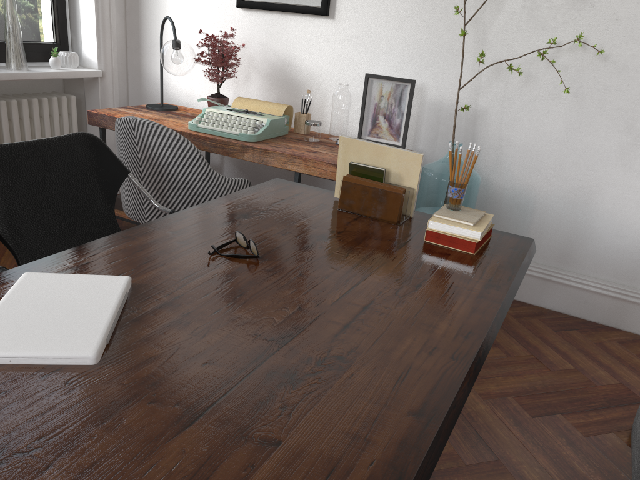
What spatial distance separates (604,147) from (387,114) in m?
1.10

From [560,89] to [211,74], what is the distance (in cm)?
194

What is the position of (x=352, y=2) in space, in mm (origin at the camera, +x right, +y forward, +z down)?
(185, 3120, -1404)

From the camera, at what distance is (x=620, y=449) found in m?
2.04

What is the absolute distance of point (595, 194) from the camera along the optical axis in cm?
283

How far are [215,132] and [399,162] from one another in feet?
4.45

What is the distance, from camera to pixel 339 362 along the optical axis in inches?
40.9

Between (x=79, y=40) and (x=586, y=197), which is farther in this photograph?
(x=79, y=40)

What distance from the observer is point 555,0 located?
2662mm

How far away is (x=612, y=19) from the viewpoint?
8.46 ft

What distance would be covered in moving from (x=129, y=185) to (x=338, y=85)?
1410mm

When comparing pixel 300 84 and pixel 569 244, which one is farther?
pixel 300 84

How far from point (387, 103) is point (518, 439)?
71.6 inches

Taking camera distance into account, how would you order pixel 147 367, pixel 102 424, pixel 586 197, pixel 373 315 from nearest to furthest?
pixel 102 424 < pixel 147 367 < pixel 373 315 < pixel 586 197

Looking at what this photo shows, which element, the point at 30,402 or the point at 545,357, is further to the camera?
the point at 545,357

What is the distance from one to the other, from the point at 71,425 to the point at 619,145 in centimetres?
275

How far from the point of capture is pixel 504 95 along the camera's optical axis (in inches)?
114

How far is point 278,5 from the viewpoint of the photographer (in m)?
3.30

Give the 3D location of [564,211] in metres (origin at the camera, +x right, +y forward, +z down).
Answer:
(1.29, 2.92, -0.21)

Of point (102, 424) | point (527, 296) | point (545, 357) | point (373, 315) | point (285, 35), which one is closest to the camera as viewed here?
point (102, 424)

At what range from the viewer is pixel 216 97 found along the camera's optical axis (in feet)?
11.1

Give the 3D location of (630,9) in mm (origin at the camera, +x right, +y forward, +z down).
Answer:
(1421, 2538, -1110)

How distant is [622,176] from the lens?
275cm
